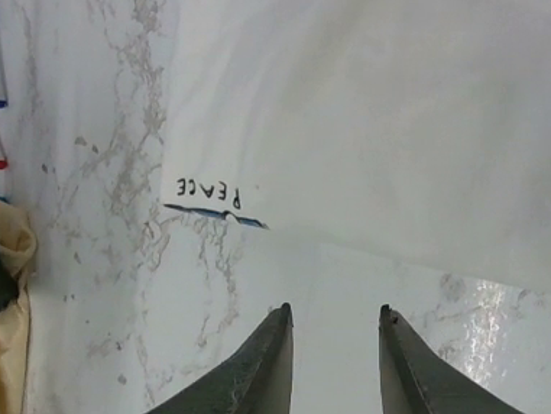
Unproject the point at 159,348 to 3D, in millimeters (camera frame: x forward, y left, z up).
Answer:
(399, 80, -98)

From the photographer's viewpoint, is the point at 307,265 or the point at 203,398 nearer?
the point at 203,398

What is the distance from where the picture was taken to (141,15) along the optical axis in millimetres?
398

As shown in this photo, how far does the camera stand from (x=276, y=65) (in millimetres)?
250

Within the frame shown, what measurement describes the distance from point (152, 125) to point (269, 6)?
16.4 cm

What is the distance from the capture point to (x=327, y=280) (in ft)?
0.971

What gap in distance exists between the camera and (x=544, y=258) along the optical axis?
188 mm

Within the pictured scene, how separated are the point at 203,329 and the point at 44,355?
223 millimetres

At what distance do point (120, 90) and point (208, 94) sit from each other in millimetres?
153

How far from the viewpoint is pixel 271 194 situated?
26.1cm

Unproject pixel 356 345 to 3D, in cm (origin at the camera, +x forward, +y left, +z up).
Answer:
(28.4, -4.1, -7.1)

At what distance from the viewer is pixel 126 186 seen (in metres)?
0.418

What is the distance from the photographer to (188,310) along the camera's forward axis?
375mm

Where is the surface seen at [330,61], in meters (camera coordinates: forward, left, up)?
(0.231, -0.023, 0.058)

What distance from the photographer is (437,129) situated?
0.668 feet

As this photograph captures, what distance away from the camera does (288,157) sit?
0.823ft

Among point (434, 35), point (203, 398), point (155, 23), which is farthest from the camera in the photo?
point (155, 23)

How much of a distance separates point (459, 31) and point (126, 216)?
0.949ft

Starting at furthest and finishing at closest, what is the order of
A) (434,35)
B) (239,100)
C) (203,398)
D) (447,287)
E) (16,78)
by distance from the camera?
(16,78), (239,100), (447,287), (434,35), (203,398)

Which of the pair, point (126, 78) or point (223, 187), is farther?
point (126, 78)

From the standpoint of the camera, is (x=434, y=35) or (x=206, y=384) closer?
(x=206, y=384)

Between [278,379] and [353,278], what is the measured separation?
18.1 centimetres

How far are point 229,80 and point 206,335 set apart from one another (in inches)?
6.64
